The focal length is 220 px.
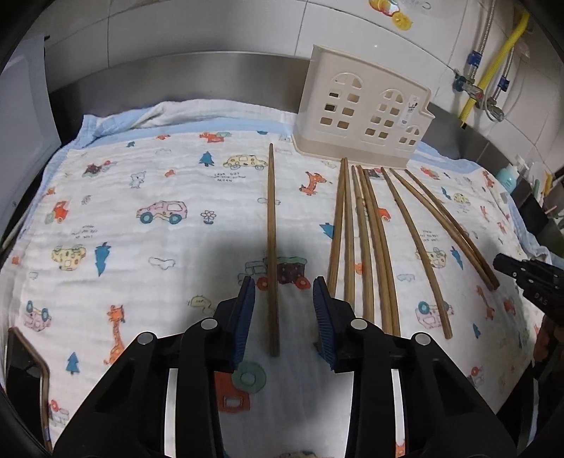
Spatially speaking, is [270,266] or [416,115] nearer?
[270,266]

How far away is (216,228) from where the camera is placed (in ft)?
0.583

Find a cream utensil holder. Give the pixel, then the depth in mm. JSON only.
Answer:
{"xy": [363, 109], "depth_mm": 222}

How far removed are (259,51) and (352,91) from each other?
0.183m

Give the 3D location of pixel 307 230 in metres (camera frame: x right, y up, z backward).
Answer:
(0.021, -0.002, -0.194)

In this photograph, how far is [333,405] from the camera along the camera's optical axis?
0.343 feet

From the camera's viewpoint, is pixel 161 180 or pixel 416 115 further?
pixel 416 115

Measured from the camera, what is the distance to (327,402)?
105mm

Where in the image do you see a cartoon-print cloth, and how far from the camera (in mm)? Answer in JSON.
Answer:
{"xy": [159, 247], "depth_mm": 155}

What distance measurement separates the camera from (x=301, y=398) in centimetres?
10.6

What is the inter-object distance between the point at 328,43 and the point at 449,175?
1.170 feet

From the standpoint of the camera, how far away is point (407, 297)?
165 mm

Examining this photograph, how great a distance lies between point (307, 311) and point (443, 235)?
21.3 centimetres

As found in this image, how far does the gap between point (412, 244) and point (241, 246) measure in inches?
7.01

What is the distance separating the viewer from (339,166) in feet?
0.891

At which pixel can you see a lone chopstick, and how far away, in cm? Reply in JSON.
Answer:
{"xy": [271, 229], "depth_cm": 18.7}

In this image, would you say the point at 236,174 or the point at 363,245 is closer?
the point at 363,245

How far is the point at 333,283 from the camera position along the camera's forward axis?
162mm

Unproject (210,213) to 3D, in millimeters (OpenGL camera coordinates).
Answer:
(-66, 13, -186)

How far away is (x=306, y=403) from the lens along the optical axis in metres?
0.104

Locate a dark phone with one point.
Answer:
(25, 359)
